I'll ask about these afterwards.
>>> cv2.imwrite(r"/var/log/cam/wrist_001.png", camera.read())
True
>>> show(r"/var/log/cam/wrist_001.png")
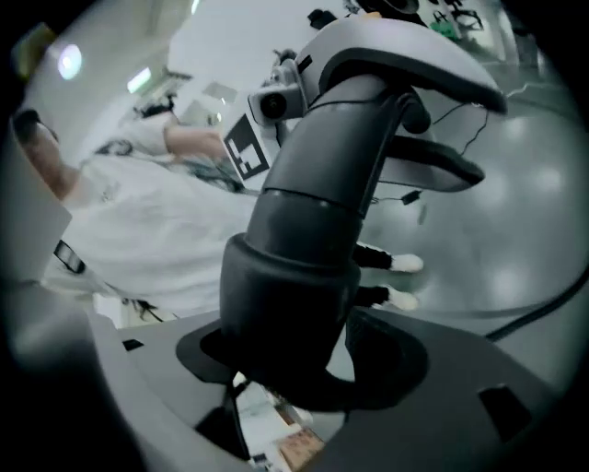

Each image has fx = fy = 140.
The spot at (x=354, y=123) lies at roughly eighty-eight millimetres from the camera.
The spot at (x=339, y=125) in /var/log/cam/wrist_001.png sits ninety millimetres from the camera.
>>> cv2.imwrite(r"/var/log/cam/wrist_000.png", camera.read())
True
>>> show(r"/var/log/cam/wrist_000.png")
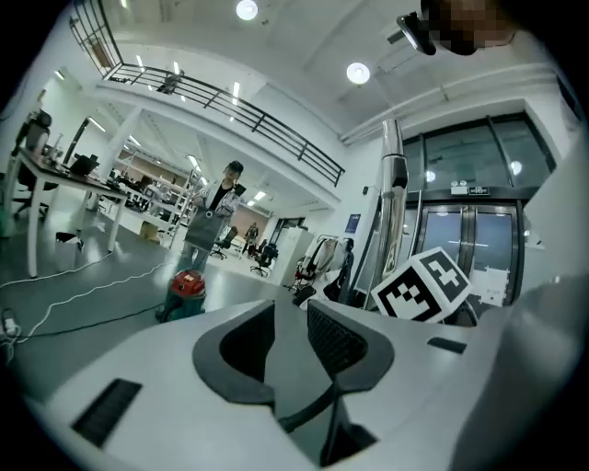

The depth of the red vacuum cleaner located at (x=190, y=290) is eight hundred seventy-one millimetres.
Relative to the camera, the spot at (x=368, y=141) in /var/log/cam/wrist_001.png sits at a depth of ninety-one millimetres.
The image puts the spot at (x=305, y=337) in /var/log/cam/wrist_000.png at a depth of one thousand five hundred eight millimetres.
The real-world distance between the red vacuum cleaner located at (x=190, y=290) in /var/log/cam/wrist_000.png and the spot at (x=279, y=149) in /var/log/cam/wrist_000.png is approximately three thousand seventy-seven millimetres.
